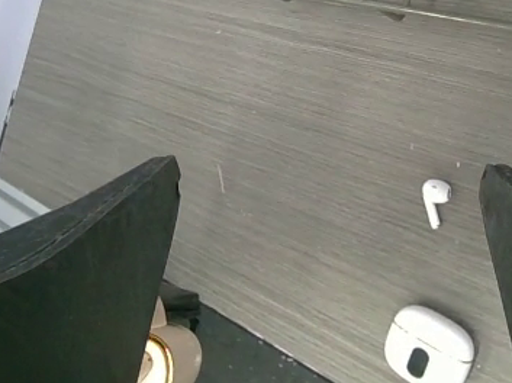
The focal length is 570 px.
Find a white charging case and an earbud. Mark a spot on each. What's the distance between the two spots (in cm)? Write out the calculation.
White charging case: at (430, 350), depth: about 33.7 cm
Earbud: at (437, 190), depth: about 36.0 cm
Difference in the image plane: about 9.2 cm
Depth difference = 36.0 - 33.7 = 2.3 cm
Distance = sqrt(difference in the image plane^2 + depth difference^2) = sqrt(9.2^2 + 2.3^2) = 9.5 cm
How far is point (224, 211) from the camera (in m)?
0.46
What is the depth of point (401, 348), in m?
0.35
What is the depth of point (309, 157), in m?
0.42
